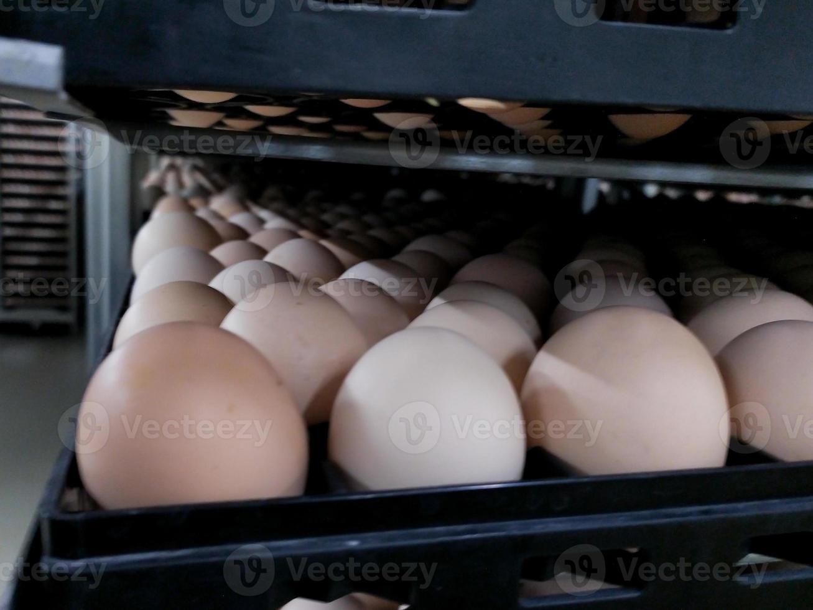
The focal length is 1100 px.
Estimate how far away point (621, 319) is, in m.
0.256
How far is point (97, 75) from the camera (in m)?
0.198
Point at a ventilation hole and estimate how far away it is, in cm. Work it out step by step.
Location: (580, 575)
Endpoints: (520, 581), (637, 570)
Size in pixels = √((637 - 520)² + (581 - 570)²) = 118 px
Actual size ≈ 2.4 cm
Distance = focal length · actual size / size in pixels = 1100 · 2.4 / 118 = 22.4 cm
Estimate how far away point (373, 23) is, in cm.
20.1
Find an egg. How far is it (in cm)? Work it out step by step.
Location: (188, 423)
Endpoints: (78, 418), (304, 427)
Size in pixels = √((304 - 78)² + (427 - 418)²) = 226 px
Actual size ≈ 4.5 cm
Distance = focal length · actual size / size in pixels = 1100 · 4.5 / 226 = 21.9 cm
